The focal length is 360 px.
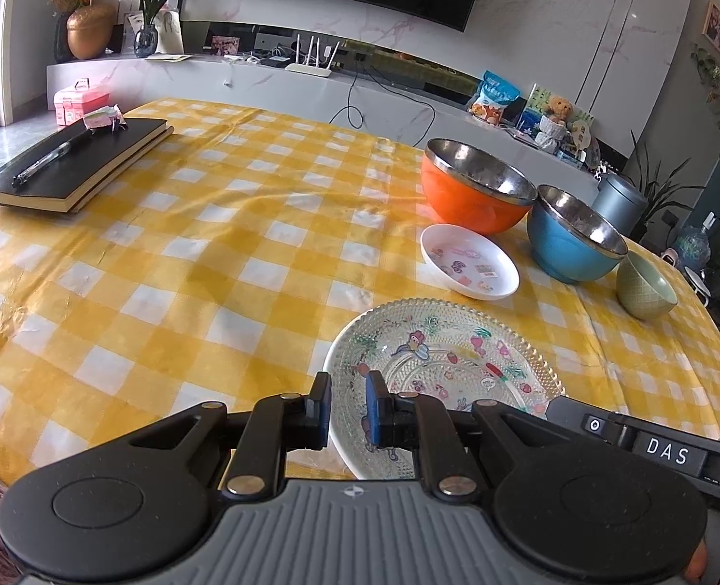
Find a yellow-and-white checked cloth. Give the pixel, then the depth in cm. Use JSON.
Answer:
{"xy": [158, 285], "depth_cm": 19.9}

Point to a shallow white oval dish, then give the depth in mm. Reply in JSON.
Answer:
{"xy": [467, 262], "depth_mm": 305}

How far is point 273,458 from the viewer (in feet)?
0.22

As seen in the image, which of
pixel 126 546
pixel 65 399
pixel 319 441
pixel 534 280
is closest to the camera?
pixel 126 546

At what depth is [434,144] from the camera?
340mm

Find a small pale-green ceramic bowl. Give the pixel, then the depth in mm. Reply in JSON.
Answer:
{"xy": [643, 292], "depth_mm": 303}

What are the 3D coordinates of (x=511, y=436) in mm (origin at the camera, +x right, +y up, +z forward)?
(37, -35, 76)

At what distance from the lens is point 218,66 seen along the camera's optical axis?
1.22m

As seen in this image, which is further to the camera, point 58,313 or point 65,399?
point 58,313

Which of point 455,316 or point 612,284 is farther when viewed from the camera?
point 612,284

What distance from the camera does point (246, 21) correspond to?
4.153 feet

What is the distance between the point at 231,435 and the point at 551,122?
1.73 metres

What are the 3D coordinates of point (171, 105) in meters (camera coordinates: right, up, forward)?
(-0.289, 0.290, 0.447)

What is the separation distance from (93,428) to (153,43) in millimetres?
1839

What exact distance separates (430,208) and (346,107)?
3.812ft

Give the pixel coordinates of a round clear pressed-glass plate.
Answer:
(447,358)

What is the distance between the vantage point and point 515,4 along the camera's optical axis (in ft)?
3.60

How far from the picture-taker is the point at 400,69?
141.4 cm

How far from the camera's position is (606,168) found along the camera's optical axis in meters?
1.41

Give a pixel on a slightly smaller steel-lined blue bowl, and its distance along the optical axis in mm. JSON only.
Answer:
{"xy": [562, 251], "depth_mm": 300}

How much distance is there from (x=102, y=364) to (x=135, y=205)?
0.16 m

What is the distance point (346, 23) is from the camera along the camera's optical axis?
50.04 inches

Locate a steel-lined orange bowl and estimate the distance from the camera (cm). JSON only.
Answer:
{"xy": [462, 204], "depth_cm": 29.9}
